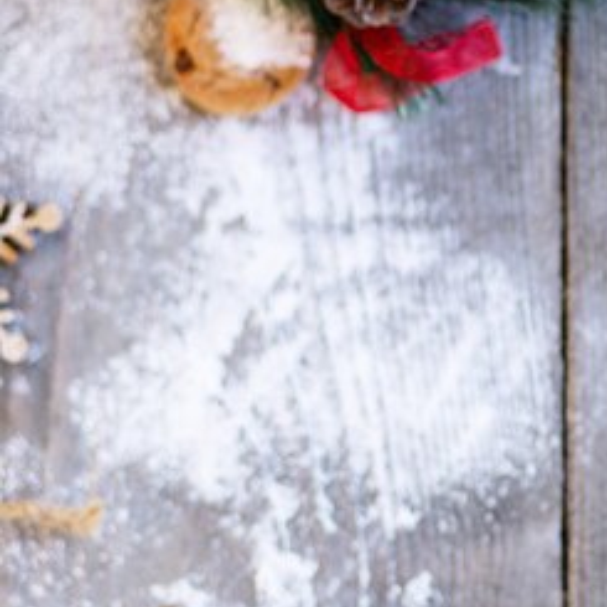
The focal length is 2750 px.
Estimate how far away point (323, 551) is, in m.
1.126
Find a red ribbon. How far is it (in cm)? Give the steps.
Pixel: (402, 63)
Edges: (323, 80), (501, 43)
Span in the image = √((501 − 323)² + (80 − 43)²) = 182 px
Real span ≈ 7.3 cm
Depth = focal length × real span ÷ span in the image = 2750 × 7.3 ÷ 182 = 110.3 cm
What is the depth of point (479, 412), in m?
1.128
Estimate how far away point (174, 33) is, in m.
1.124
